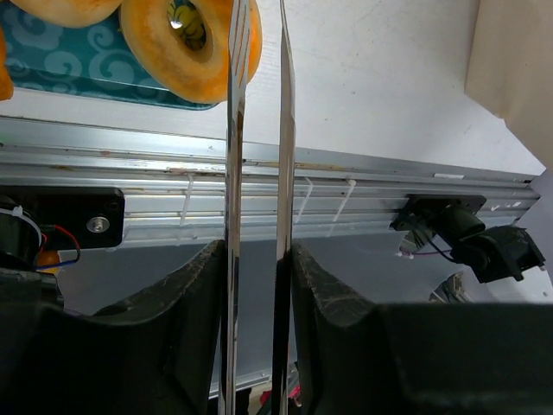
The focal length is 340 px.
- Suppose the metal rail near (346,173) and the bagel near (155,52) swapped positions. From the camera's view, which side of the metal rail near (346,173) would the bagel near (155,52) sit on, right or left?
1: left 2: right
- 2
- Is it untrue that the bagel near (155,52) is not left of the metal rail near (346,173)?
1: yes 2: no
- 1
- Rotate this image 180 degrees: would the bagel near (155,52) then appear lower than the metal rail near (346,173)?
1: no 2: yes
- 2
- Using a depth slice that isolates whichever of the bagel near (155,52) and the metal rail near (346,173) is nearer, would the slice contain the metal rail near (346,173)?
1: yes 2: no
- 2
